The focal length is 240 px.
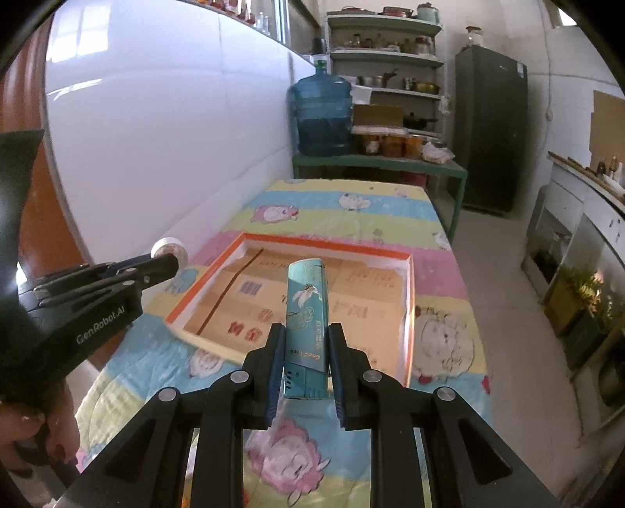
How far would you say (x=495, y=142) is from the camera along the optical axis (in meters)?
1.311

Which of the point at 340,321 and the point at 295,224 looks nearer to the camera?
the point at 340,321

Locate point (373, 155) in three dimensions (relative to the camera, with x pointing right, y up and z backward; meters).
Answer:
(0.301, 0.515, -1.004)

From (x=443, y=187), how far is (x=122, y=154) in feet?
8.122

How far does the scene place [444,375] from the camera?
22.3cm

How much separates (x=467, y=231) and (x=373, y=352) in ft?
5.412

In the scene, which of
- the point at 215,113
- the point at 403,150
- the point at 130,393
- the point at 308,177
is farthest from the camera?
the point at 308,177

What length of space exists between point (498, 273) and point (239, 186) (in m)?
1.403

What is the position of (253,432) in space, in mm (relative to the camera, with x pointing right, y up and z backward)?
(-54, -164, -193)

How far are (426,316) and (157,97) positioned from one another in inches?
21.80

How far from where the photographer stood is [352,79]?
1532 mm

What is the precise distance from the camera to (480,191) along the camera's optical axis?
5.319 feet

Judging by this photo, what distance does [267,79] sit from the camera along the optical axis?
0.655 meters

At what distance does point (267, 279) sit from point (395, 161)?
864mm

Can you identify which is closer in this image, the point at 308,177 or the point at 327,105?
the point at 327,105

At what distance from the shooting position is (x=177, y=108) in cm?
33.4

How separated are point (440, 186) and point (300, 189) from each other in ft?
6.360

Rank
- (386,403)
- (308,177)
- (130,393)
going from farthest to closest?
(308,177) → (130,393) → (386,403)

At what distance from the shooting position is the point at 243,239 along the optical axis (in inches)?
17.28

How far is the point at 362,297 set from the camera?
32.9 centimetres

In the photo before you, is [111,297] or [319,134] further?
[319,134]

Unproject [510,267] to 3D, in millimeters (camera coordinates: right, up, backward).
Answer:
(1260, -7, -1107)

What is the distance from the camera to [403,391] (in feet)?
0.228
